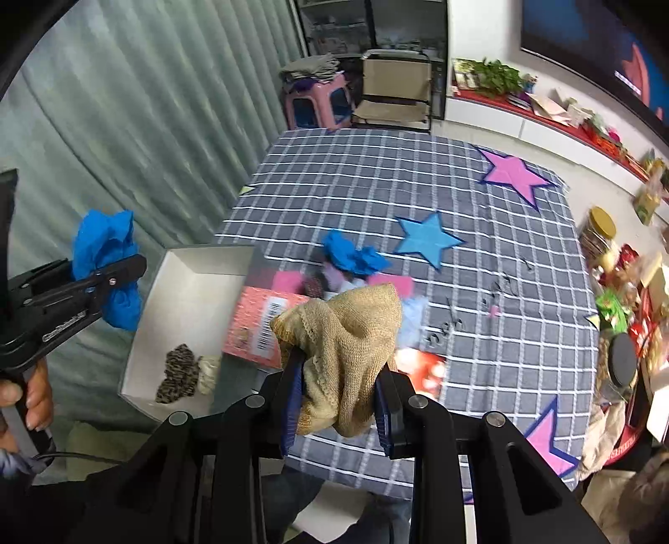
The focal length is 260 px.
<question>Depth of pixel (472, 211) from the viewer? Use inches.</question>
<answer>The z-distance from the camera to pixel (472, 211) is 17.7 in.</answer>
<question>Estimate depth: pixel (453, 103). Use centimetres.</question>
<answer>In camera coordinates, pixel (453, 103) has a depth of 125.6 cm.</answer>
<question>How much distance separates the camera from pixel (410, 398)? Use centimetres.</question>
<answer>Measured from the camera, pixel (410, 398) is 7.5 cm away.</answer>
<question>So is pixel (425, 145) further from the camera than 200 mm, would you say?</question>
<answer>Yep.</answer>
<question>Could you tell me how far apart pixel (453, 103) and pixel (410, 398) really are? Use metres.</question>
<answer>Between pixel (453, 103) and pixel (410, 398), the distance is 1.866 m.</answer>
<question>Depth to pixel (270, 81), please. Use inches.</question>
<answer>The camera sees pixel (270, 81) at a depth of 43.1 in.</answer>
